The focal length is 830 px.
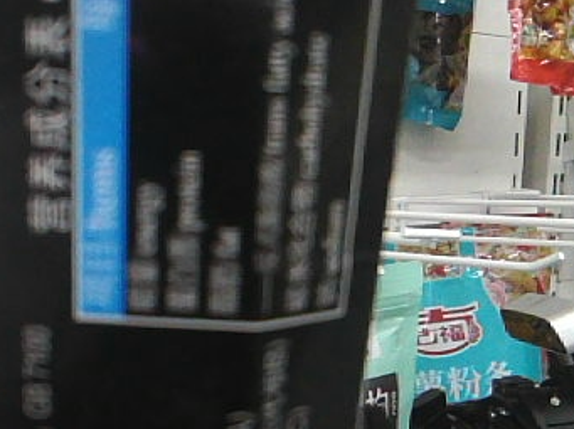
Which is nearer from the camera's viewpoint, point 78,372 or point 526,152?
point 78,372

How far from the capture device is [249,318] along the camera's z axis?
0.065 m

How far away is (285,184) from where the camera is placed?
6.3 centimetres

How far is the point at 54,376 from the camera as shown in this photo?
0.069 m

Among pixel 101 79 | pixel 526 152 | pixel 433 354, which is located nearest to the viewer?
pixel 101 79

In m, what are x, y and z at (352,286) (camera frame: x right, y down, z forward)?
(0.005, 0.006, 0.069)

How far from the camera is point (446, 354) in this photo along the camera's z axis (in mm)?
832

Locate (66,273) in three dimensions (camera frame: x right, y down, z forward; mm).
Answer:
(-18, 5, 65)

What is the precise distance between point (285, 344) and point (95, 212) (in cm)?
1.8

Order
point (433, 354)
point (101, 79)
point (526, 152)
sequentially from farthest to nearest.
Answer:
point (526, 152) > point (433, 354) > point (101, 79)

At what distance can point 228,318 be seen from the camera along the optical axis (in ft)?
0.214

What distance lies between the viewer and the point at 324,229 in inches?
2.58

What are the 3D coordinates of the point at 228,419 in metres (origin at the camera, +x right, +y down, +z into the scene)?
(-0.005, 0.017, 0.068)

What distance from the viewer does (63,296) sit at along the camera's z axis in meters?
0.066

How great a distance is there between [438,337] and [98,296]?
2.598 ft

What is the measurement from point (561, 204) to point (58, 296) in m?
1.023

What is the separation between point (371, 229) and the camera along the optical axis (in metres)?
0.070

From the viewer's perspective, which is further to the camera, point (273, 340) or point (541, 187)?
point (541, 187)

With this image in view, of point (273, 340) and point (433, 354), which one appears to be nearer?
point (273, 340)

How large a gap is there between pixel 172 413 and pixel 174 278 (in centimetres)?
1.2

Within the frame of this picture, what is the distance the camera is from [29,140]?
0.062 m

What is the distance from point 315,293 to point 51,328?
0.072 feet
